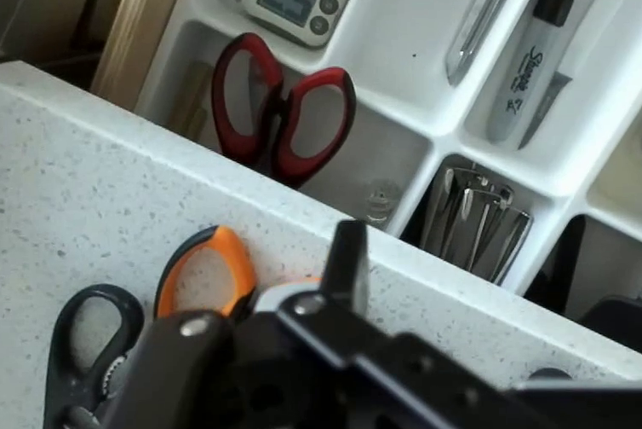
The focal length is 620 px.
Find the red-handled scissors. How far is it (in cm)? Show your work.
Position in the image: (281, 137)
Opposite edges: (212, 86), (345, 139)
Apparent span = sqrt((345 - 212)**2 + (139 - 86)**2) = 143 px
True span ~ 9.0 cm
Distance from the camera = focal length * true span / apparent span = 620 * 9.0 / 143 = 39.0 cm
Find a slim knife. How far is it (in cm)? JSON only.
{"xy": [604, 6], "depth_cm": 41.8}
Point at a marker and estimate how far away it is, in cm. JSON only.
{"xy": [534, 60], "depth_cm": 41.9}
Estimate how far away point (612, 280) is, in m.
0.462
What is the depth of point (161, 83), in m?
0.396
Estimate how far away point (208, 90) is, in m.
0.413
